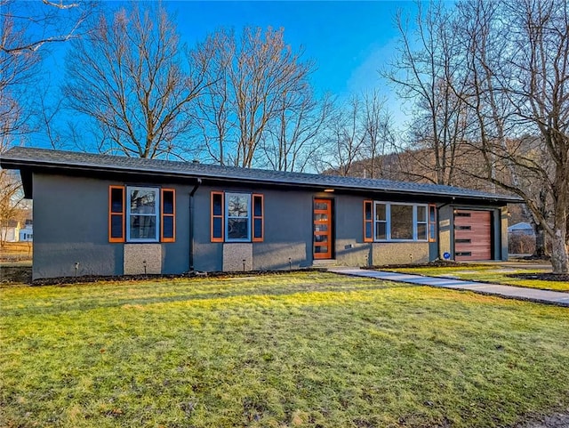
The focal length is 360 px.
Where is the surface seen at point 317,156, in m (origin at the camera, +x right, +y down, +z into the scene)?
(2.34, -4.05, 25.12)

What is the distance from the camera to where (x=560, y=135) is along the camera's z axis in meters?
8.59

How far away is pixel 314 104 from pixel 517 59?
15.6 metres

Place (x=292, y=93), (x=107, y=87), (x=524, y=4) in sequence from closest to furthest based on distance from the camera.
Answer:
(x=524, y=4) < (x=107, y=87) < (x=292, y=93)

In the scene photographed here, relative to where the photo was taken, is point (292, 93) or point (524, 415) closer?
point (524, 415)

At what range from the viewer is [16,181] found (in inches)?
783

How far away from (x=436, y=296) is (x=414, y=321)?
78.7 inches

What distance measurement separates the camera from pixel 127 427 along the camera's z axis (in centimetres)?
201

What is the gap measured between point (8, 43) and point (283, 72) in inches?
557

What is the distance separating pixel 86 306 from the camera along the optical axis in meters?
5.03

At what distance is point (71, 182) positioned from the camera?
7898 millimetres

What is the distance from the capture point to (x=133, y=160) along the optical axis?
9.41 m

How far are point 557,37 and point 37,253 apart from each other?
12727 millimetres

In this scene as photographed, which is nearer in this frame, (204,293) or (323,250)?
(204,293)

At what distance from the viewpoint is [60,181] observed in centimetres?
779

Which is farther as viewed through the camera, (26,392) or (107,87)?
(107,87)

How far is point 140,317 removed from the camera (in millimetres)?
4445

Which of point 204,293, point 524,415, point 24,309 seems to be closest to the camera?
point 524,415

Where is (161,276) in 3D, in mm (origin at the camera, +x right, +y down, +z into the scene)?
(-2928, 1480, 8523)

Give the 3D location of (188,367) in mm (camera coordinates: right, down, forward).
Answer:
(-757, 1218, 2840)

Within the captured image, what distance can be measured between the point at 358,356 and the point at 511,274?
8063mm

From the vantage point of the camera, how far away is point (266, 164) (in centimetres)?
2353

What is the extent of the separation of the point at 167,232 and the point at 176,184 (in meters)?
1.21
